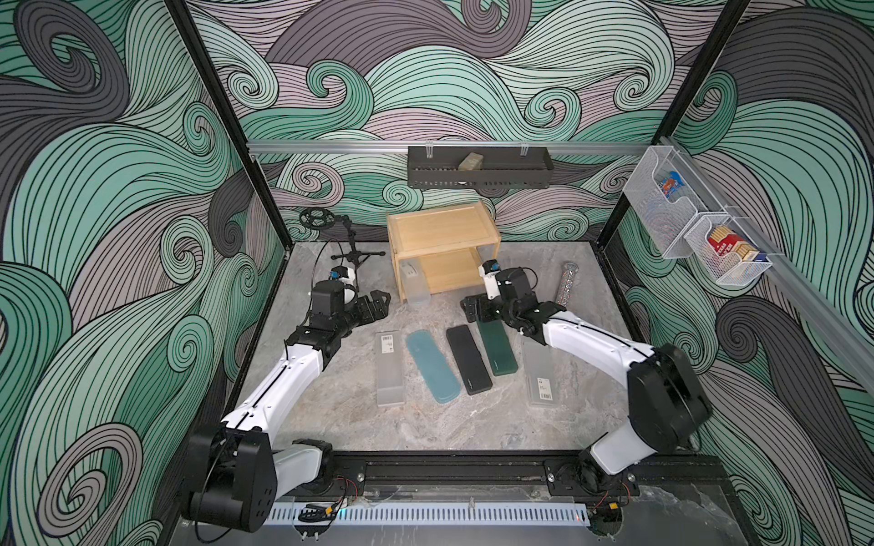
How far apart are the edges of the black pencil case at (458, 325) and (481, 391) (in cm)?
19.4
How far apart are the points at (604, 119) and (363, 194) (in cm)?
75.9
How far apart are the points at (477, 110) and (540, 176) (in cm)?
25.1
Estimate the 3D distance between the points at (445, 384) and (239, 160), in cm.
88.0
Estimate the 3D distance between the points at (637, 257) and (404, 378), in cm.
83.5
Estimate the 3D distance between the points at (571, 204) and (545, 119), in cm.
35.0
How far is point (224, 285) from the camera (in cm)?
90.4
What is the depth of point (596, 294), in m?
1.096
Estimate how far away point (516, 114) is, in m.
0.918
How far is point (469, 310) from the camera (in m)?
0.807
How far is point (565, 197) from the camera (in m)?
1.125
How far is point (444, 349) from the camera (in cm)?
96.2
